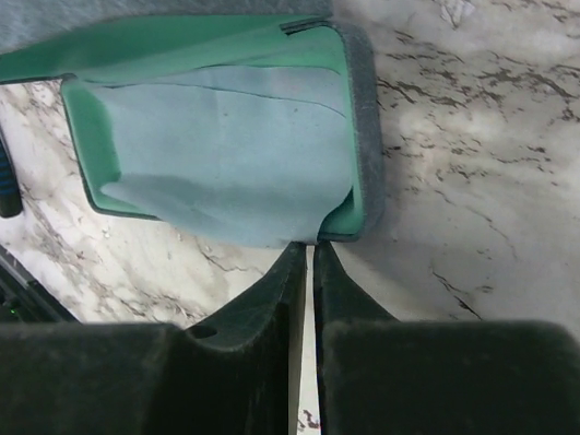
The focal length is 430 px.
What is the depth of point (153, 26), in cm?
14.0
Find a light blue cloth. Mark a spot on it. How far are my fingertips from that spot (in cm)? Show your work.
Where the fingertips would meet: pixel (309, 249), depth ≈ 14.9 cm
Light blue cloth: pixel (239, 167), depth ≈ 17.0 cm
Forward = object depth − fingertip depth = 17.0 − 14.9 = 2.1 cm
Right of the fingertips ≈ -2.9 cm
Down from the fingertips ≈ -3.0 cm
Distance = √(forward² + right² + down²) = √(2.1² + (-2.9)² + (-3.0)²) = 4.7 cm
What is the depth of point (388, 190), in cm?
14.1
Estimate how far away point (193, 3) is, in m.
0.073
